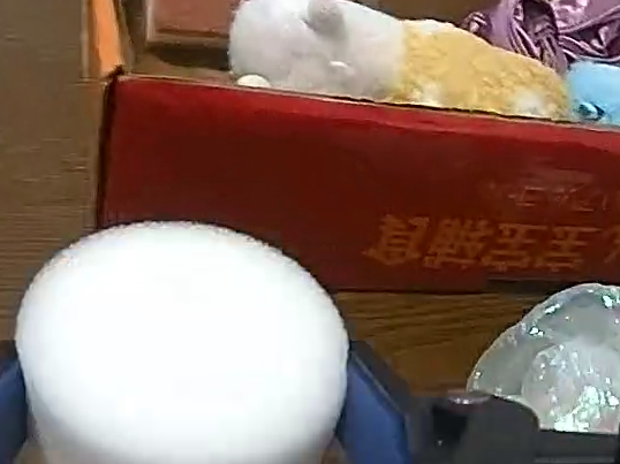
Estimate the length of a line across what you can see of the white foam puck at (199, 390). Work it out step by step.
True size ≈ 4.6 cm
Edges: (27, 390), (343, 390)
Apparent size = 343 - 27 = 316 px
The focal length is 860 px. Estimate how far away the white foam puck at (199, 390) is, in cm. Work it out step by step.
Distance from the camera = focal length * true size / apparent size = 860 * 4.6 / 316 = 12.5 cm
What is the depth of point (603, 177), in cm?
26.2
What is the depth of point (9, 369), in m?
0.12
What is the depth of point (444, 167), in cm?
25.2
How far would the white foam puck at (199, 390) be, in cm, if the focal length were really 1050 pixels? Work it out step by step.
Distance from the camera = focal length * true size / apparent size = 1050 * 4.6 / 316 = 15.3 cm
